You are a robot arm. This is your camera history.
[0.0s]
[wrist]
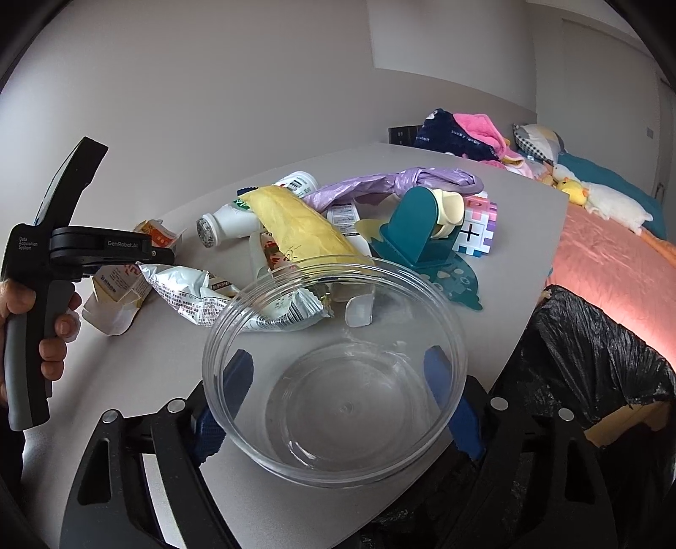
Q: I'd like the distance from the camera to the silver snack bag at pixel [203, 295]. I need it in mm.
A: Approximately 137 mm
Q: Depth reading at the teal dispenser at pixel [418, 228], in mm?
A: Approximately 161 mm
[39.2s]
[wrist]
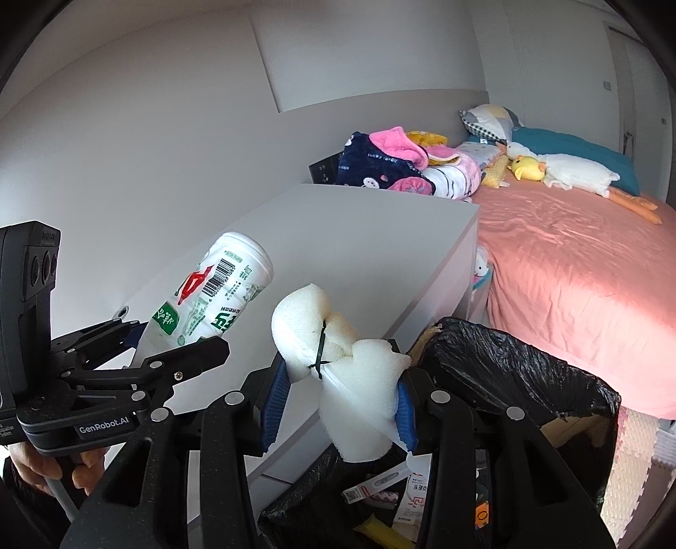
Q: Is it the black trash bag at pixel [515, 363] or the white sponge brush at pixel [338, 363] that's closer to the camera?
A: The white sponge brush
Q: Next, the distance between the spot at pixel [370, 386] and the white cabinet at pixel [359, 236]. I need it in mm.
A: Approximately 324 mm
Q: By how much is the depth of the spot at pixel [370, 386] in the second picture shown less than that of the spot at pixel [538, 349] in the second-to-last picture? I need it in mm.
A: 195 mm
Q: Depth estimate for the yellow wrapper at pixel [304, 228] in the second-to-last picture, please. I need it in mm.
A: Approximately 153 mm
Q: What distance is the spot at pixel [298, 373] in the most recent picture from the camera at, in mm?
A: Approximately 112 mm
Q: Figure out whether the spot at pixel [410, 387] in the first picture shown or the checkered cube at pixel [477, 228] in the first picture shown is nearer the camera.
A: The spot at pixel [410, 387] in the first picture shown
